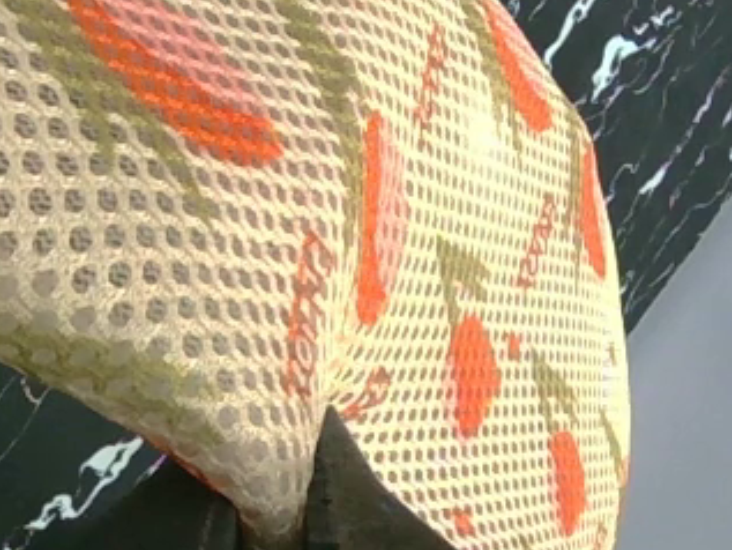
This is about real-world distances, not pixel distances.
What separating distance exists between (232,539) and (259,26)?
0.204ft

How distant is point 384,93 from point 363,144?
0.041 feet

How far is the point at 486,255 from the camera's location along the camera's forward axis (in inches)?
7.05

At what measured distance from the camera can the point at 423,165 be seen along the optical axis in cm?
15.5

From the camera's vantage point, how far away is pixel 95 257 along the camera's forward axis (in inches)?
3.61

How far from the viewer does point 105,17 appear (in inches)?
4.07

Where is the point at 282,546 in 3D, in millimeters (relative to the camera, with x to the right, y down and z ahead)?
(-9, 28, 102)

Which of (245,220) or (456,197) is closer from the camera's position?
(245,220)

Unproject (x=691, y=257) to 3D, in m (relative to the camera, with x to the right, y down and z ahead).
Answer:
(0.248, -0.013, 0.789)

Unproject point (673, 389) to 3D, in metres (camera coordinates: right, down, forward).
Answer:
(0.239, 0.090, 0.801)

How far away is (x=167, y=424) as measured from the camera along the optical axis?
9.6 cm

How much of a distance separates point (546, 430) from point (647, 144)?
49.5 cm

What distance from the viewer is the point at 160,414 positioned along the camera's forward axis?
9.6cm

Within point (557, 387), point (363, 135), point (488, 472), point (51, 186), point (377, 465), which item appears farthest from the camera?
point (557, 387)

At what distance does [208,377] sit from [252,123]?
0.104 ft

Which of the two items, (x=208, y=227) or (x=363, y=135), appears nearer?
(x=208, y=227)

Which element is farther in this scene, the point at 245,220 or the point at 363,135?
the point at 363,135

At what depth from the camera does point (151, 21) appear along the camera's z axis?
108mm

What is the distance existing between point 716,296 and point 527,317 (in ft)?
2.179

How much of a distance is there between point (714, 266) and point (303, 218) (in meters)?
0.750

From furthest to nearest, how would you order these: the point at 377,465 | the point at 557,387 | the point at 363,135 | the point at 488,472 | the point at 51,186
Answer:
1. the point at 557,387
2. the point at 488,472
3. the point at 377,465
4. the point at 363,135
5. the point at 51,186

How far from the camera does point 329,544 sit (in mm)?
90

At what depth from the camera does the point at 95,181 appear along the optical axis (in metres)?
0.094
